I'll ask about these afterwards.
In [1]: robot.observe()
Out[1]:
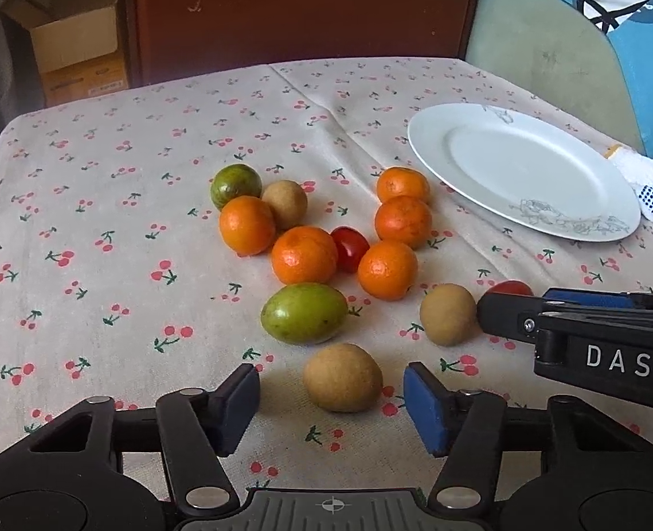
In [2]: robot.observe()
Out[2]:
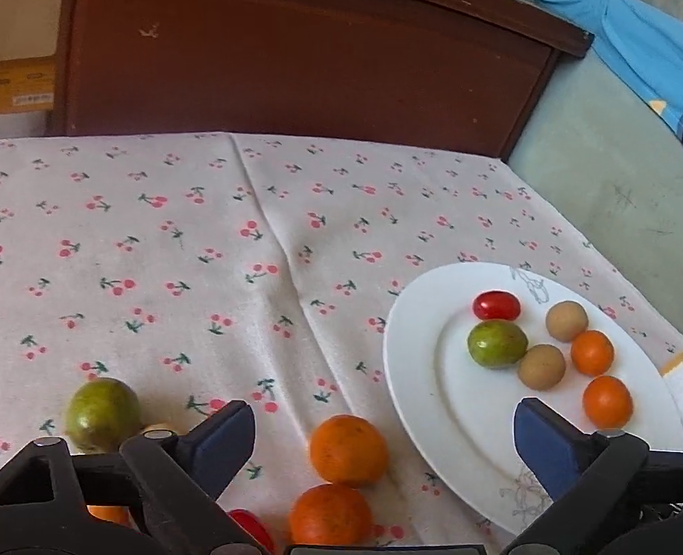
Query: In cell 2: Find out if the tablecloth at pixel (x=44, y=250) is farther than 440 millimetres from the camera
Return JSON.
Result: {"answer": false}
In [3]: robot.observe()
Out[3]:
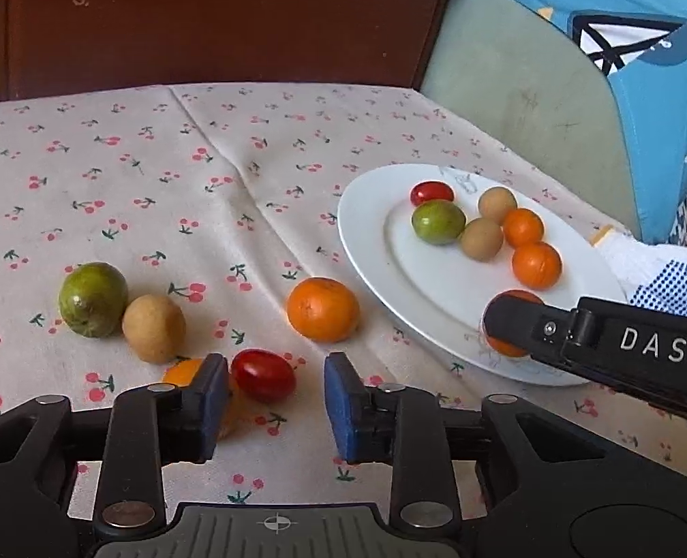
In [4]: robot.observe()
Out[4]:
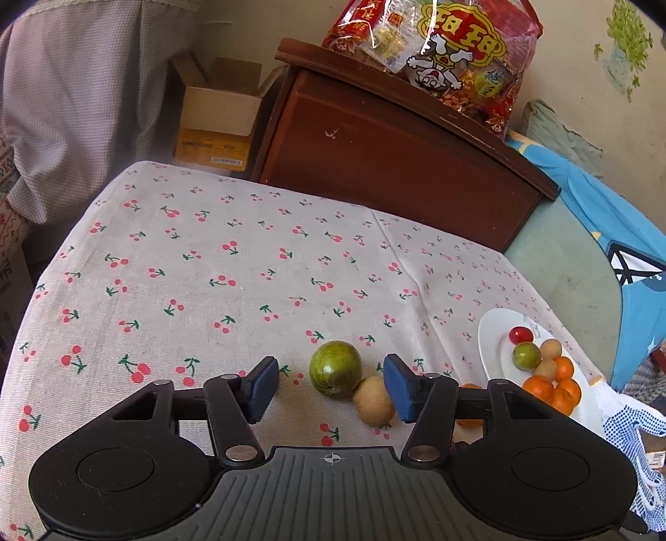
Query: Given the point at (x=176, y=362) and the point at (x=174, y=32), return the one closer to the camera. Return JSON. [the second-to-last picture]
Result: {"answer": "point at (x=176, y=362)"}
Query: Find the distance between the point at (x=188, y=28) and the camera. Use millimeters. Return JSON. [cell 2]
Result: {"answer_mm": 333}
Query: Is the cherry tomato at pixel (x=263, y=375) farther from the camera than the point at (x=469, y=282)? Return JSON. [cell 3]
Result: {"answer": false}
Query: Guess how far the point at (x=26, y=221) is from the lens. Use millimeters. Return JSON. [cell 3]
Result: {"answer_mm": 227}
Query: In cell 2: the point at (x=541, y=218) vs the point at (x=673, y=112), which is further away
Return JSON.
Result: {"answer": "point at (x=541, y=218)"}
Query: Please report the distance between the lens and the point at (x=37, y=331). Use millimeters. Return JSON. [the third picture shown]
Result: {"answer_mm": 184}
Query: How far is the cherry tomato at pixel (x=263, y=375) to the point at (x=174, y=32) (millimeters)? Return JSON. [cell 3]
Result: {"answer_mm": 325}
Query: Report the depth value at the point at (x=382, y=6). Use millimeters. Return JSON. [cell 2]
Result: {"answer_mm": 362}
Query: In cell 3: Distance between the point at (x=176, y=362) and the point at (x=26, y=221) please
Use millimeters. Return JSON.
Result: {"answer_mm": 120}
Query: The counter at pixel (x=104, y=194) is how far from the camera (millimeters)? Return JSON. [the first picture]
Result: {"answer_mm": 247}
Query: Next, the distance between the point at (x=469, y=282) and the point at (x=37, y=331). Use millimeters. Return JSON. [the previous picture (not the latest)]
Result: {"answer_mm": 227}
